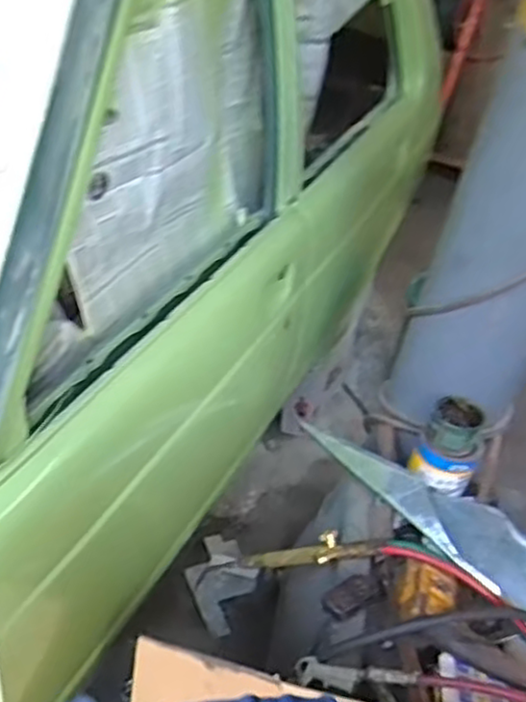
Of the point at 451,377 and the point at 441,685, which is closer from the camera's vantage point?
the point at 441,685

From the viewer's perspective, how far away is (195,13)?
3.641ft

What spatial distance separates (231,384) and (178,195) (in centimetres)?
33.6

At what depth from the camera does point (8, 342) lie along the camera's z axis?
684 millimetres

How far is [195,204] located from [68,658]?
29.40 inches

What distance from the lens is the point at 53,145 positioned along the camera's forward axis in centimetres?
74.6

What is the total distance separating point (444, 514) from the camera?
122.8 centimetres

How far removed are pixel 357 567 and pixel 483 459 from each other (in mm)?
330

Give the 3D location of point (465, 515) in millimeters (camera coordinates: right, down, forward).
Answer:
(346, 289, 1236)

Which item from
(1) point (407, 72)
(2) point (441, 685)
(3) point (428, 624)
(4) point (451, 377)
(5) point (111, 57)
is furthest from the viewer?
(1) point (407, 72)

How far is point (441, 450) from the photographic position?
1.27 m

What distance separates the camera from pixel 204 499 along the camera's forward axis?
4.622 feet

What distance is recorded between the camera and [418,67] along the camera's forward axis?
2.08 m

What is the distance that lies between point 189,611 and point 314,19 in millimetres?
1410

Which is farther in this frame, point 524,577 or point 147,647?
point 524,577

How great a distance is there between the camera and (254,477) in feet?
7.38

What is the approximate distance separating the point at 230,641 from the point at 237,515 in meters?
0.45

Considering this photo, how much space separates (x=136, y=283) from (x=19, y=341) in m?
0.42

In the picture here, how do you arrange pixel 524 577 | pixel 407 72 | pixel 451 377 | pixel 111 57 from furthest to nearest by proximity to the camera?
pixel 407 72, pixel 451 377, pixel 524 577, pixel 111 57

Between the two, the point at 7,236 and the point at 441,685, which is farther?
the point at 441,685

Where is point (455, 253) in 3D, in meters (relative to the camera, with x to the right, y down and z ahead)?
(0.294, -0.134, 1.220)

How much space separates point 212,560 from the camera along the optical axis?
6.472ft

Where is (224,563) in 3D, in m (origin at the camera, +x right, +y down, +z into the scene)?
(-0.106, 0.610, 1.962)
